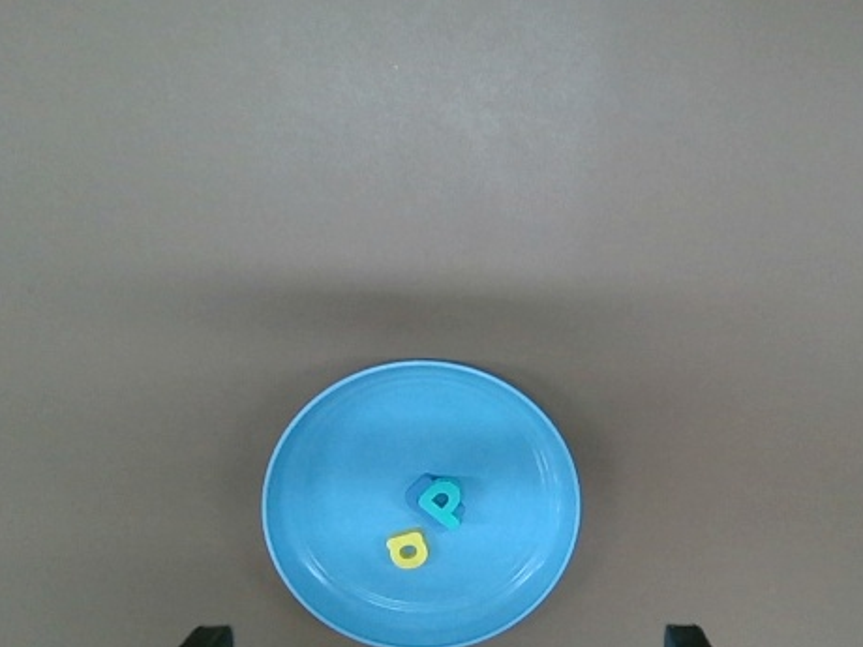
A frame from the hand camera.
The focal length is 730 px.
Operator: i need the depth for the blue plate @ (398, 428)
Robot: 46.0 cm
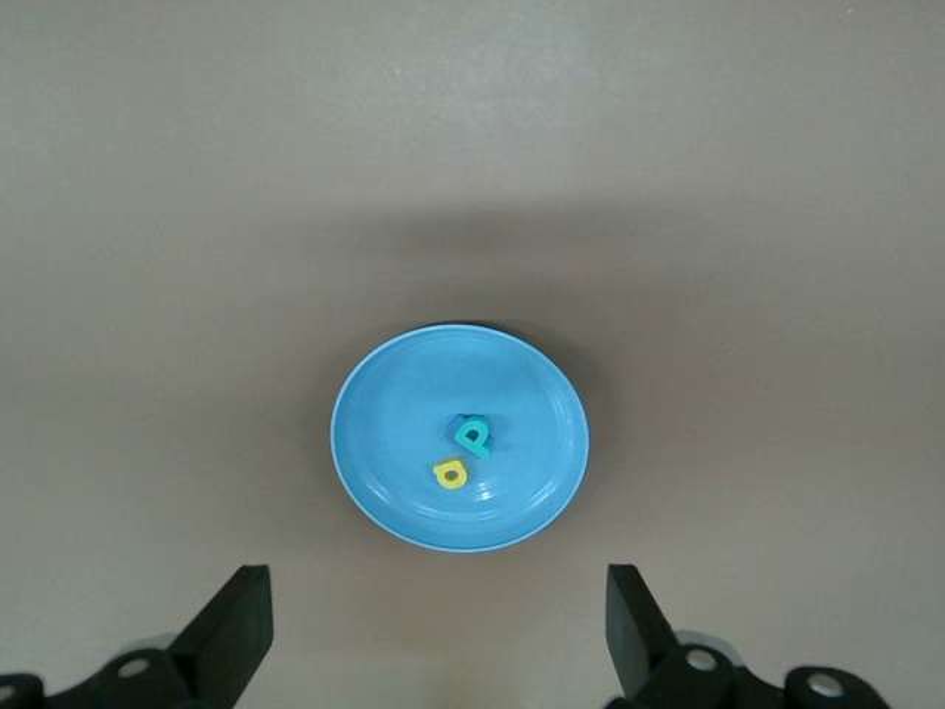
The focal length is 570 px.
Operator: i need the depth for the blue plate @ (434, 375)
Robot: 43.8 cm
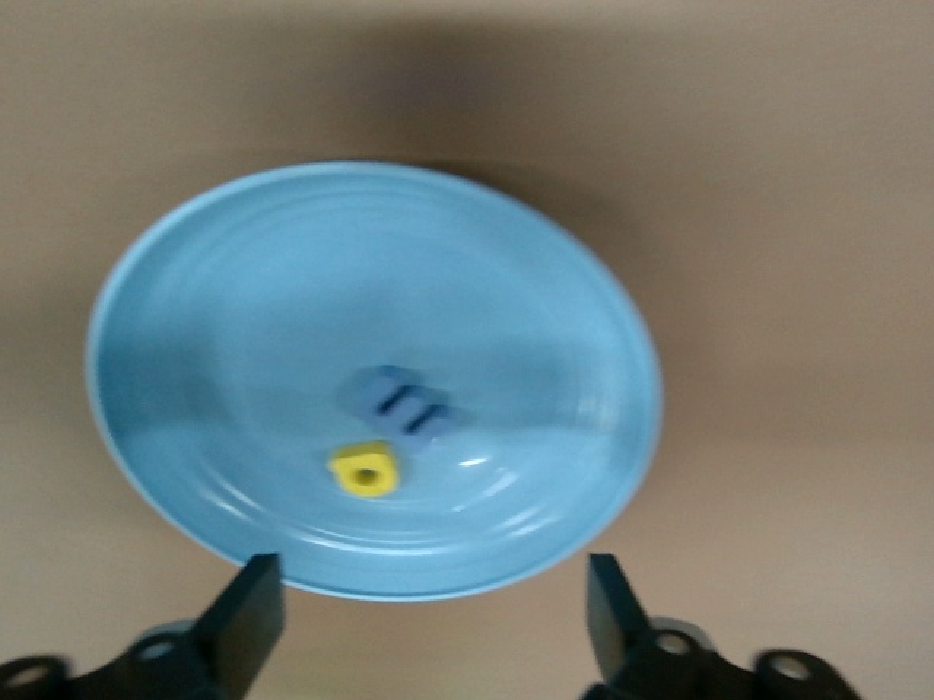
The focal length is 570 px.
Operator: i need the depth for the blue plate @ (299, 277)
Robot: 19.1 cm
